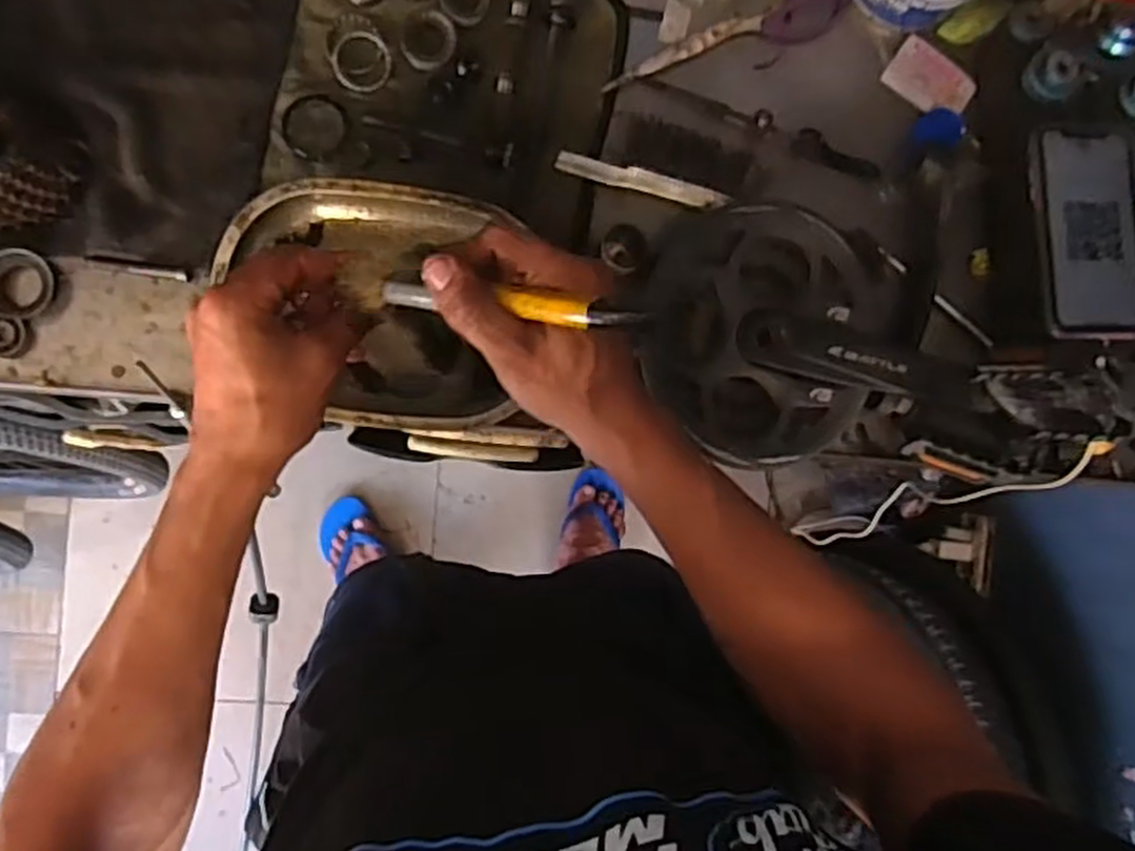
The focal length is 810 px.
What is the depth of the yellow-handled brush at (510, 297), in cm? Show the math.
Edges: (340, 261), (648, 319)
True size parallel to the image plane: about 15.7 cm
Apparent size = sqrt((648 - 340)^2 + (319 - 261)^2) = 313 px
Distance from the camera = focal length * true size / apparent size = 810 * 15.7 / 313 = 40.6 cm
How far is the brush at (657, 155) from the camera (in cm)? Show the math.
Edges: (565, 151), (734, 203)
True size parallel to the image plane: about 12.5 cm
Apparent size = sqrt((734 - 565)^2 + (203 - 151)^2) = 177 px
Distance from the camera = focal length * true size / apparent size = 810 * 12.5 / 177 = 57.2 cm
